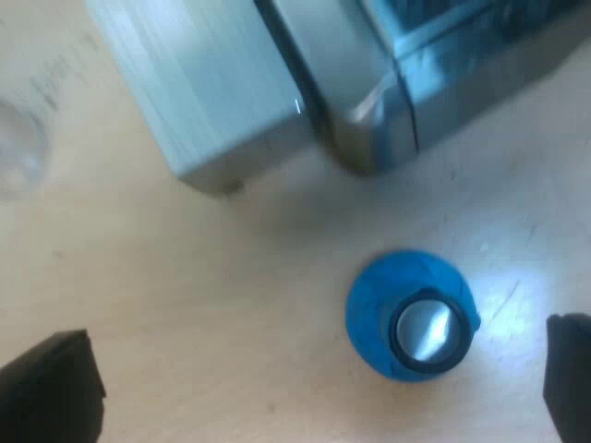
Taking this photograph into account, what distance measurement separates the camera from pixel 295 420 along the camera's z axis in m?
0.233

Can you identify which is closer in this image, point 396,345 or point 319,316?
point 396,345

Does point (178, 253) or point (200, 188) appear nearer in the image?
point (200, 188)

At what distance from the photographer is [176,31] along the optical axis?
190 mm

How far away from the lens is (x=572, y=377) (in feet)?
0.354

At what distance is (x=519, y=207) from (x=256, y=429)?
14.1 cm

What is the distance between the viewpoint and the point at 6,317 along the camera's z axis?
24.9cm

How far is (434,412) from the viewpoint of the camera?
0.745 feet

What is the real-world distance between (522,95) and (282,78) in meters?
0.104

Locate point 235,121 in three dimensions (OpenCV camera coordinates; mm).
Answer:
(-23, -38, 188)

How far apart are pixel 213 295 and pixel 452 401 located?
10.7cm

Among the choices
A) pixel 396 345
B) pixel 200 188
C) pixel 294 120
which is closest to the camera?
pixel 396 345

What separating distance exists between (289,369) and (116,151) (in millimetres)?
120

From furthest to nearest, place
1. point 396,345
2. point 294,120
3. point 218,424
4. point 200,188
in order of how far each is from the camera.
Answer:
point 218,424, point 200,188, point 294,120, point 396,345

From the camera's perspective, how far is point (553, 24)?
0.177 meters

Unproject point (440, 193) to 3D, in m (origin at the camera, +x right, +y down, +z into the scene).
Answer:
(0.057, -0.017, 0.230)

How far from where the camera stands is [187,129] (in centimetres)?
18.9

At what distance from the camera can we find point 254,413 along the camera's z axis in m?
0.235

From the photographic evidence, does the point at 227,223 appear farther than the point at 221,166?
Yes

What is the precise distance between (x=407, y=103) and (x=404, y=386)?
115mm

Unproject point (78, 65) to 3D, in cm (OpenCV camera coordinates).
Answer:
(-9.8, -7.5, 24.8)

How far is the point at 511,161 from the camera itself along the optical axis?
0.228 metres

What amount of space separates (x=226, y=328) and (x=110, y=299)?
5.3 centimetres
